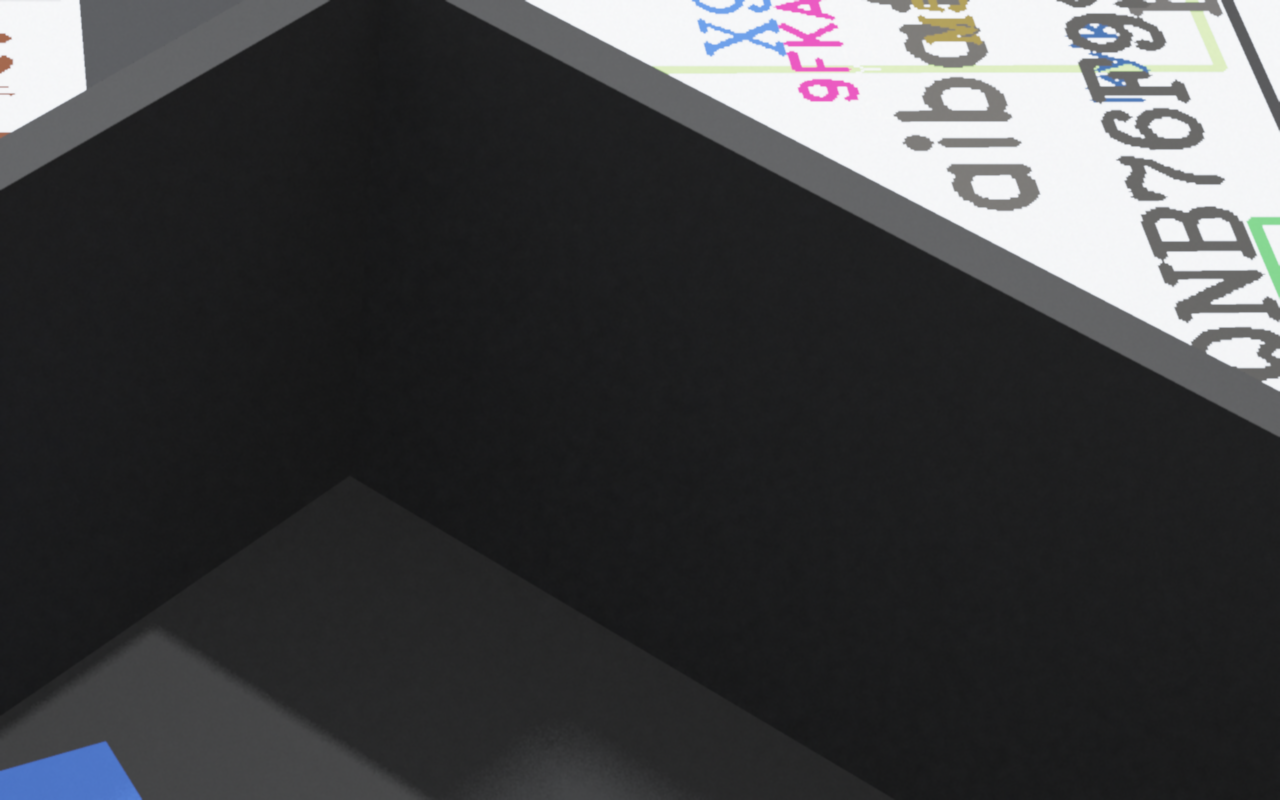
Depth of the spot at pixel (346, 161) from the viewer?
78.9 centimeters
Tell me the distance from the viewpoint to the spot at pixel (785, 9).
99.3 centimeters
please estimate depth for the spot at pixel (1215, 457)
69.8 centimeters
